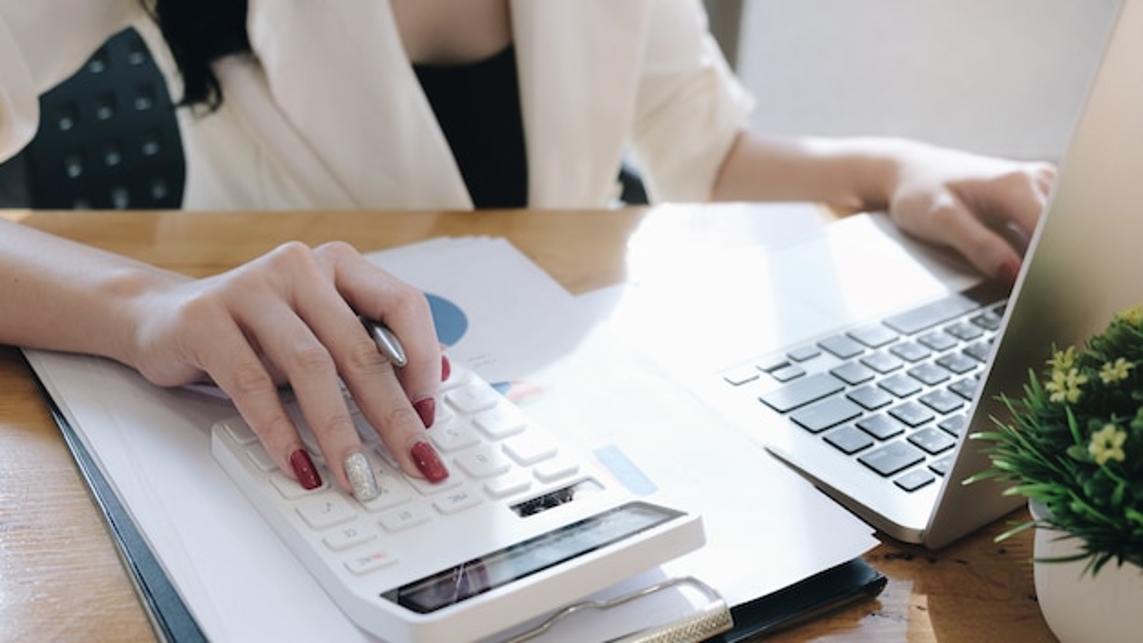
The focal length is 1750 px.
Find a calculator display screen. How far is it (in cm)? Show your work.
Pixel: (528, 558)
Edges: (393, 601), (681, 514)
Size in the image = √((681 - 393)² + (601 - 514)²) = 301 px
True size ≈ 11.0 cm
Depth = focal length · true size / size in the image = 1750 · 11.0 / 301 = 64.0 cm
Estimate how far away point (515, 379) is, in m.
0.786
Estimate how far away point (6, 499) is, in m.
0.696
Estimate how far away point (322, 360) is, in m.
0.704
